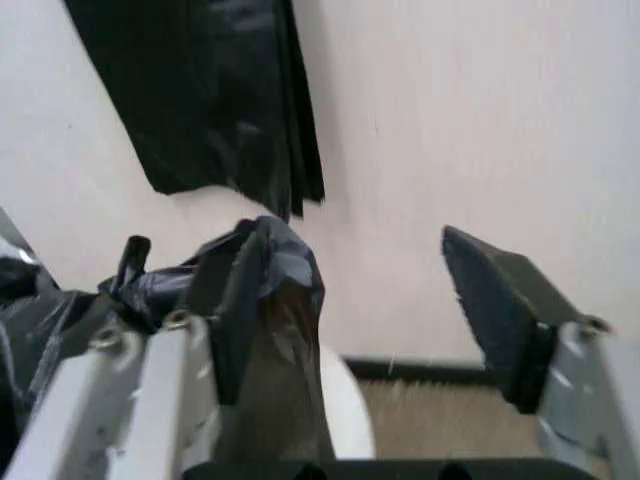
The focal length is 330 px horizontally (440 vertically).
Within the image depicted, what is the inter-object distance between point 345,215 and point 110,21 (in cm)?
35.0

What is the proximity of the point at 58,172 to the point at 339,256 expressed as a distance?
0.521 metres

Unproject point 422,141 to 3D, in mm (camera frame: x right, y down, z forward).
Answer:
(134, -95, 408)

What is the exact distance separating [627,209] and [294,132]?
1.358 ft

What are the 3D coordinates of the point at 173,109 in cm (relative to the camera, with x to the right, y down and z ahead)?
(-18.7, -13.1, 42.6)

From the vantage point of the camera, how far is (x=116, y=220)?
24.43 inches

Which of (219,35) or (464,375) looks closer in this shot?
(219,35)

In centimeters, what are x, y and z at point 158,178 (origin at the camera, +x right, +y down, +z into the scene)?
(-24.9, -7.6, 51.2)

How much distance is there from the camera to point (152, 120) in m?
0.447

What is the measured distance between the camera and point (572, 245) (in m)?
0.437

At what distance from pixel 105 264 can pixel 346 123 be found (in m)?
0.592

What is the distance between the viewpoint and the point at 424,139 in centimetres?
40.7

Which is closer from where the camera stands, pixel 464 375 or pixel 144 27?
pixel 144 27

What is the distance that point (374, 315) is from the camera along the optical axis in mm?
612

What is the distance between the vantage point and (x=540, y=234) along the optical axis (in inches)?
17.29

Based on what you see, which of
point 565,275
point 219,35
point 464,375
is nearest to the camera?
point 219,35

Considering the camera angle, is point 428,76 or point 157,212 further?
point 157,212

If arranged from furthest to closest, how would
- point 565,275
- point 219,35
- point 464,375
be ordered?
point 464,375 → point 565,275 → point 219,35

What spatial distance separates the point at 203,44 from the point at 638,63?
443mm

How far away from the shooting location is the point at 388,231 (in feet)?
1.633

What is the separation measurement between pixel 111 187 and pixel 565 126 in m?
0.683

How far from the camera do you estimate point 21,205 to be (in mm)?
657

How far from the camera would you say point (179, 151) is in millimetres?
472
